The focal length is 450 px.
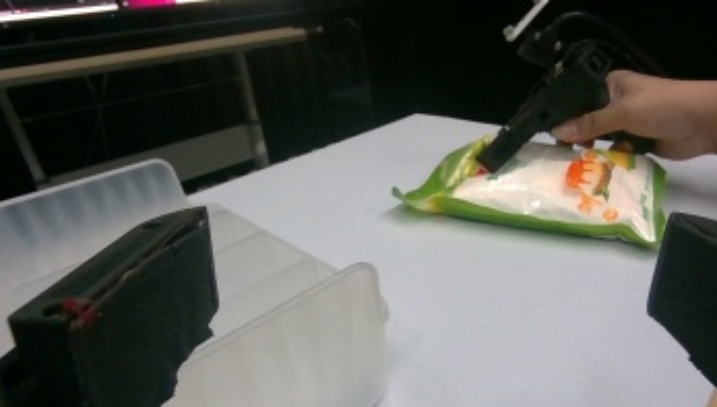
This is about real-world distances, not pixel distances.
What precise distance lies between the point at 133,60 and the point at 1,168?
93.0 centimetres

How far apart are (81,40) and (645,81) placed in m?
1.109

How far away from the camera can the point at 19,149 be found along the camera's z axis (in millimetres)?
1592

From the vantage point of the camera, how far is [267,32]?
54.54 inches

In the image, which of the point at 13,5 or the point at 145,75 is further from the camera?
the point at 145,75

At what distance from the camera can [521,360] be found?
23.7cm

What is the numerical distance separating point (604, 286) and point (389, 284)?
0.145 meters

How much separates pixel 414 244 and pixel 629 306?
0.529ft

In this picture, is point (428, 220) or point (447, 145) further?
point (447, 145)

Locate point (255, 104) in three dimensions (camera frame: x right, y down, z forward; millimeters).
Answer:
(-463, -448, 2077)

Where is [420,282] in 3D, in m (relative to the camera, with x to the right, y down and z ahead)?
(0.045, 0.056, 0.318)

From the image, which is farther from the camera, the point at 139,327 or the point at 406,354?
the point at 406,354

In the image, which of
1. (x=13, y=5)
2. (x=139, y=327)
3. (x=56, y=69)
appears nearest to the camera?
(x=139, y=327)

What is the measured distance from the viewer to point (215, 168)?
77.77 inches

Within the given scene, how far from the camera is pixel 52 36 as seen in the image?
143.0cm

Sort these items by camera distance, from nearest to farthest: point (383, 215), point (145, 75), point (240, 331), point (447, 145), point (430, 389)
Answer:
point (240, 331)
point (430, 389)
point (383, 215)
point (447, 145)
point (145, 75)

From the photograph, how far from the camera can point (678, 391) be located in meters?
0.205

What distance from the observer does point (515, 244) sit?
345 millimetres

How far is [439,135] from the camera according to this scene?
2.091 feet

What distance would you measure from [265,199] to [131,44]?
2.828ft

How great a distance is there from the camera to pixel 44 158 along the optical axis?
5.454 feet

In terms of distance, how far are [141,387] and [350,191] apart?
1.381ft

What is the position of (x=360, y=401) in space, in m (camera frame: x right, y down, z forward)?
(0.001, 0.093, 0.208)
